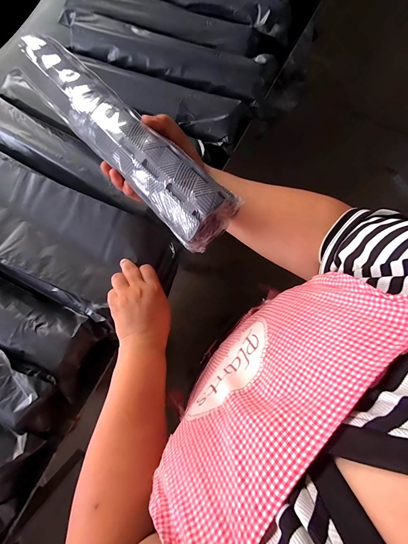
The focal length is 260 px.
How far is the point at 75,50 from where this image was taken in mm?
541

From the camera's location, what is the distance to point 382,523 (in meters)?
0.134

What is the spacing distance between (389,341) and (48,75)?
0.495 metres

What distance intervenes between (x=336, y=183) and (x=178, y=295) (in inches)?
44.11

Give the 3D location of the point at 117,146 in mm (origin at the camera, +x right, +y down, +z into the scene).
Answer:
(-102, -148, 310)

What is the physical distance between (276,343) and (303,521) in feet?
0.421

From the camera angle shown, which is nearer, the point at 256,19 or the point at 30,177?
the point at 30,177

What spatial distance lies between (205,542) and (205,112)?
1.888 ft

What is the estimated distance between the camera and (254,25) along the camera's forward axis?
20.98 inches

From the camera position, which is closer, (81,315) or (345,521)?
(345,521)

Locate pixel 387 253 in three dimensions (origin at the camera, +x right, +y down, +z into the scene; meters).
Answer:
(0.171, -0.017, 0.245)

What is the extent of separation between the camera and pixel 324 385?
0.631 feet

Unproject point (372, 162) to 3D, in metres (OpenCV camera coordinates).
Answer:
(0.869, -0.562, 1.345)

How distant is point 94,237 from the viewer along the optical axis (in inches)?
16.97

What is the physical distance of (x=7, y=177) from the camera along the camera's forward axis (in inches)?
17.62

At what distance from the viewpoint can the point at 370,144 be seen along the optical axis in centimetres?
134.2

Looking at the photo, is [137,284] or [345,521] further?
[137,284]

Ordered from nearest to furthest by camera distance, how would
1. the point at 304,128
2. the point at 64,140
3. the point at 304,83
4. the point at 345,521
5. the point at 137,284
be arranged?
the point at 345,521
the point at 137,284
the point at 64,140
the point at 304,83
the point at 304,128

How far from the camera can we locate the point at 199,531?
0.176 m

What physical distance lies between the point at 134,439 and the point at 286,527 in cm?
19.2

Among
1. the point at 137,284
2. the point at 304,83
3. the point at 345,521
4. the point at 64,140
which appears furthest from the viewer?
the point at 304,83

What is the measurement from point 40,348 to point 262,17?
0.740 meters

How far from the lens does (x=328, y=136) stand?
137.9 cm
